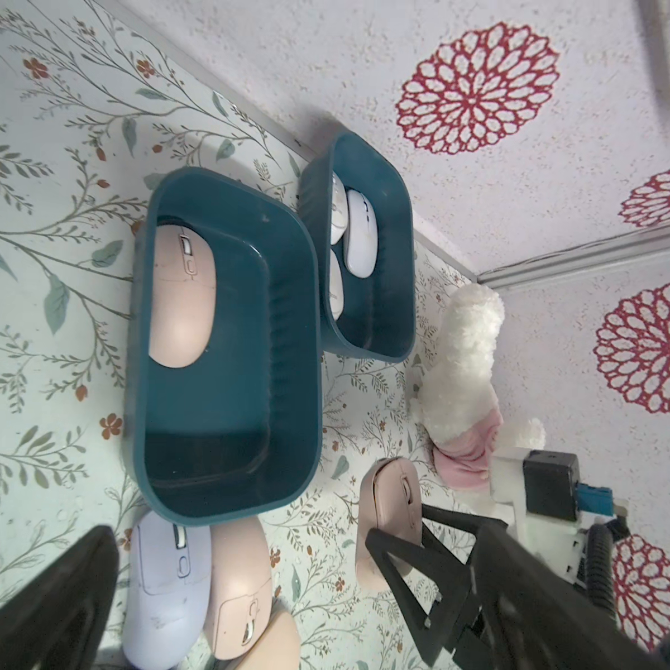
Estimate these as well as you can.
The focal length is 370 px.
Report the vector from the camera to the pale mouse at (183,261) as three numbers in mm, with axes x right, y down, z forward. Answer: -93, -52, 296
